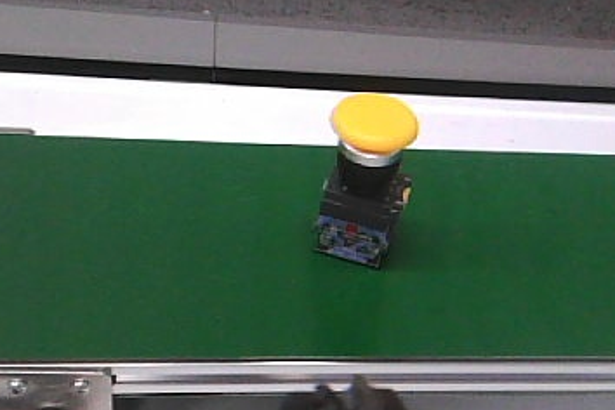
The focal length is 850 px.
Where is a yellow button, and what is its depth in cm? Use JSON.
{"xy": [377, 124], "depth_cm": 35.1}
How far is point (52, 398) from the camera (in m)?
0.350
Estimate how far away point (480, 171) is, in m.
0.464
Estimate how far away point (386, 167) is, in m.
0.357
